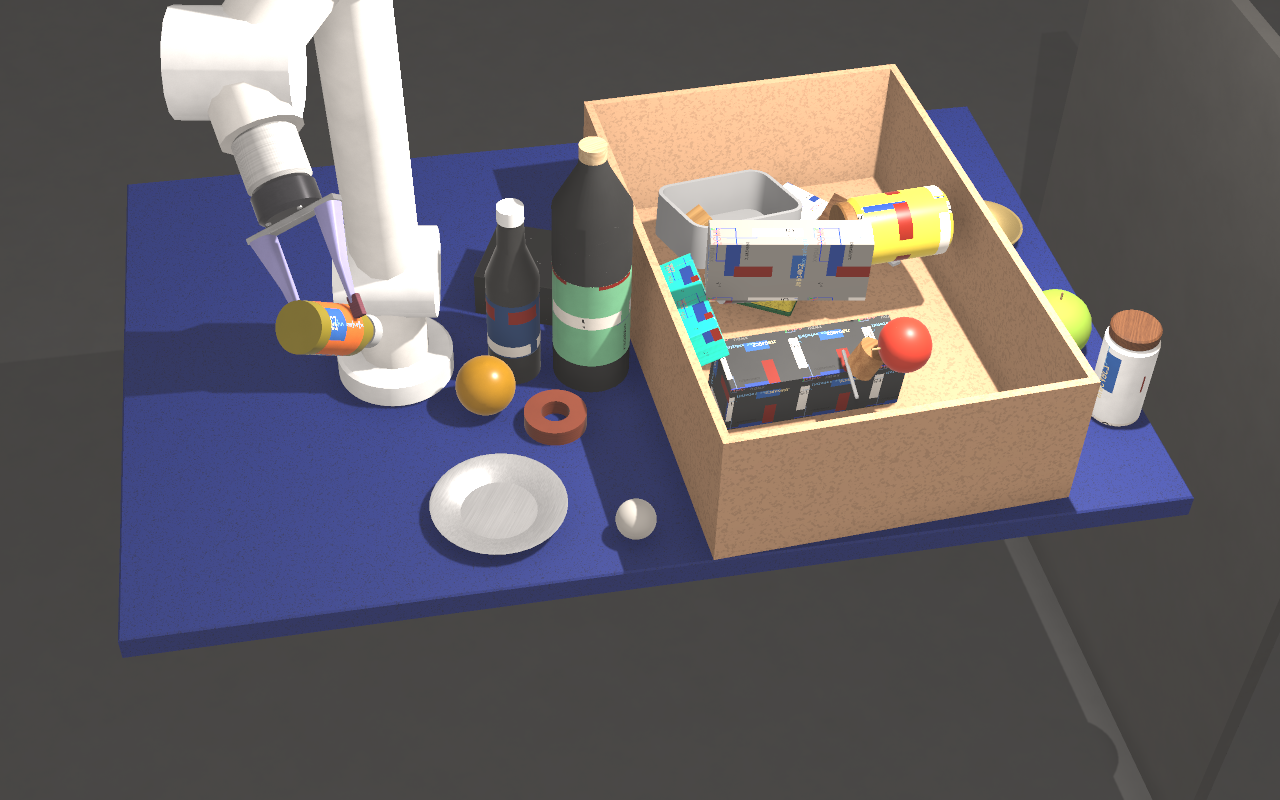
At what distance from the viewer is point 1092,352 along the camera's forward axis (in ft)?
6.81

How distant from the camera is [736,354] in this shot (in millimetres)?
1934

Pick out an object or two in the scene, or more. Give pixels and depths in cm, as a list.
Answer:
- bottle (325, 329): 145.8 cm
- ball (485, 385): 192.6 cm

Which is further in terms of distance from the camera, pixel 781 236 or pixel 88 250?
pixel 88 250

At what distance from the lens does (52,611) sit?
2664 millimetres

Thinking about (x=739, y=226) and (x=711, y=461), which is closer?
(x=711, y=461)

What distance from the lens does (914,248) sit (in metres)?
2.02

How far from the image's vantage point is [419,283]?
187.8 centimetres

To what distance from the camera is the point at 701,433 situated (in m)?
1.79

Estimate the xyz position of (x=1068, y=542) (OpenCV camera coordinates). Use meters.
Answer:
(0.648, 0.216, 2.663)

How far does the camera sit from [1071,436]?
6.022 feet

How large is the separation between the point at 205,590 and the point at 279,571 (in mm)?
75

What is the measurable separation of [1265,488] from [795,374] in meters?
0.59

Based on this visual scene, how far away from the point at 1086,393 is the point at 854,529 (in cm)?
27.6

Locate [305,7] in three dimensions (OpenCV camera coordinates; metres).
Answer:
(-0.288, -0.338, 1.515)

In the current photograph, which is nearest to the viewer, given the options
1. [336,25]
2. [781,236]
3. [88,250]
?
[336,25]

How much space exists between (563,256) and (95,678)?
1143mm

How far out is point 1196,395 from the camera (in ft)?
7.23
